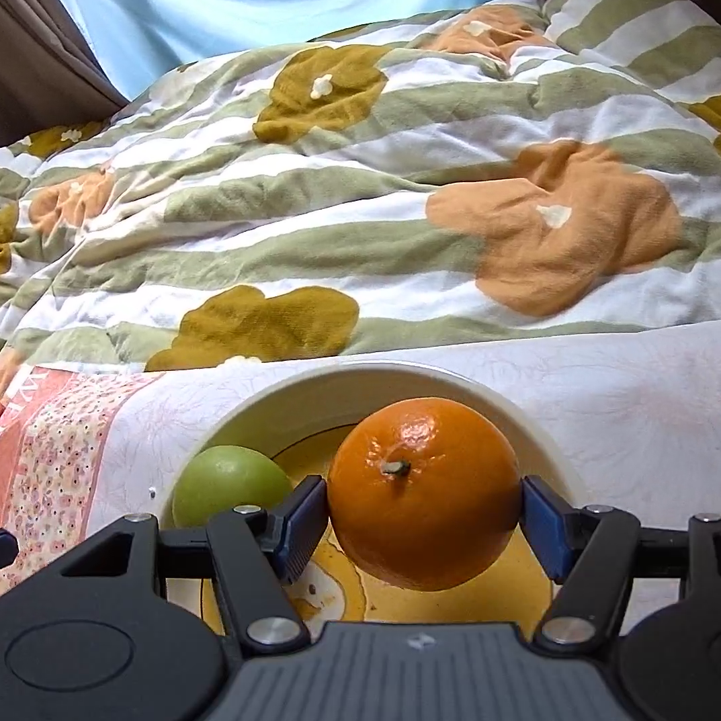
> Would moving the gripper leftward in the image take it from the large orange @ [425, 480] toward the green apple @ [223, 476]?
(A) yes
(B) no
(A)
> Suppose a cable pulls the green apple @ [223, 476] and the large orange @ [425, 480] toward the lens at the same speed. Does the green apple @ [223, 476] arrive first?
(A) yes
(B) no
(B)
> If I poke the left side of the large orange @ [425, 480], as seen in the image, does it move closer to the green apple @ [223, 476]?
(A) yes
(B) no
(B)
